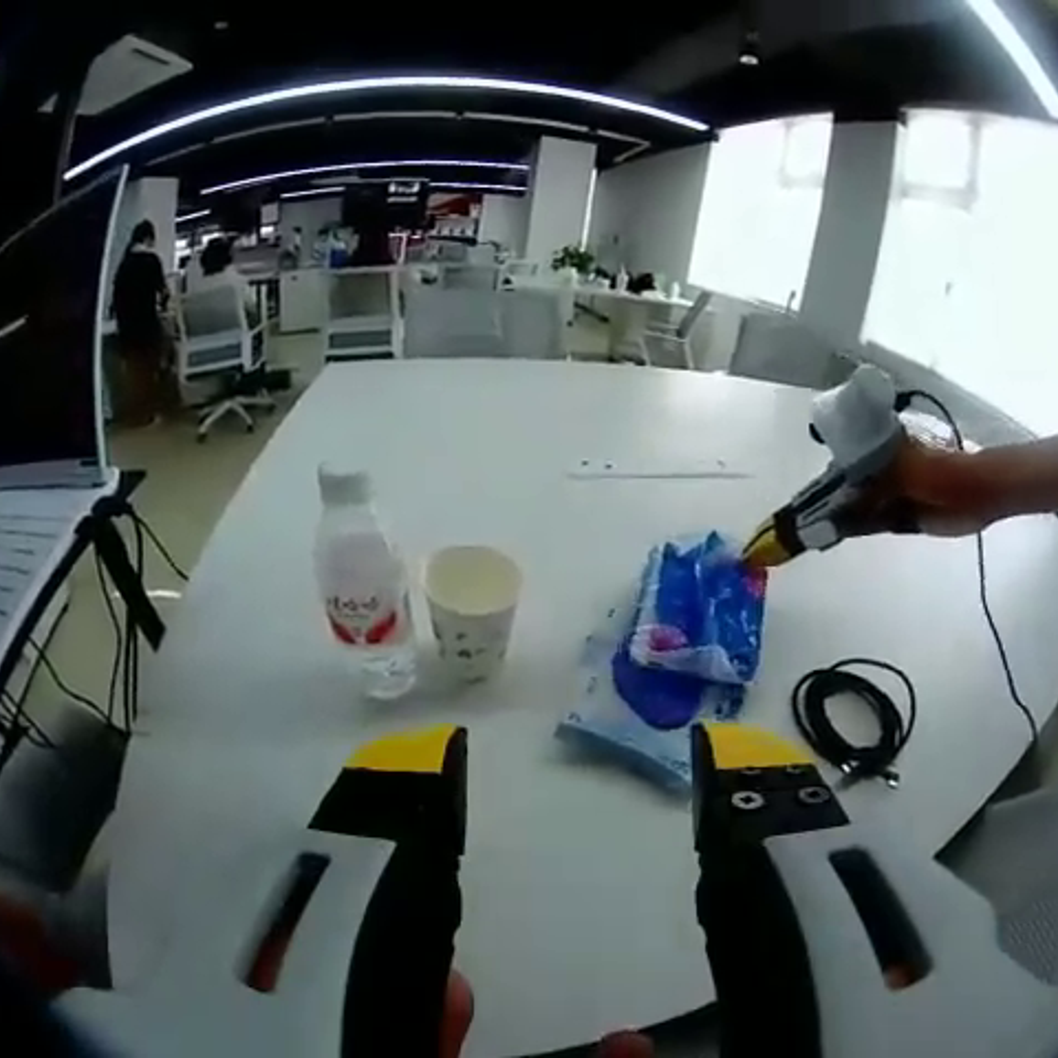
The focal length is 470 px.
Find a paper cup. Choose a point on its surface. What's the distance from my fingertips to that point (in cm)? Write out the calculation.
Where the fingertips would meet: at (571, 708), depth ≈ 12.4 cm
Paper cup: at (470, 583), depth ≈ 32.9 cm
Ahead = object depth − fingertip depth = 32.9 − 12.4 = 20.5 cm
Right of the fingertips ≈ -7.7 cm
Down from the fingertips ≈ -1.1 cm
Straight-line distance = √(ahead² + right² + down²) = √(20.5² + (-7.7)² + (-1.1)²) = 21.9 cm
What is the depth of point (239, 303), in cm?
189.0
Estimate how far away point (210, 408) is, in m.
2.34
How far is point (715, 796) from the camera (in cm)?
7.8
